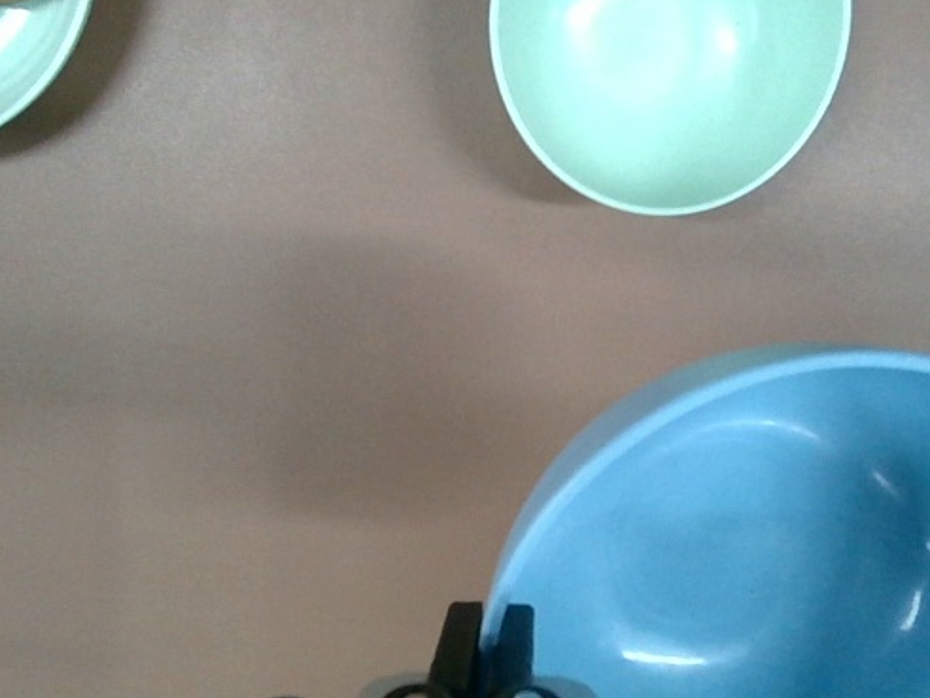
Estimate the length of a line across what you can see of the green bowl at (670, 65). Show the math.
True span ≈ 13.0 cm
Edge pixels: (496, 74), (840, 74)
Span in pixels = 840 - 496 = 344 px
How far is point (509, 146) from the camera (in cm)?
32.9
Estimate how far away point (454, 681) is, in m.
0.128
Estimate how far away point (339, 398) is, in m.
0.360
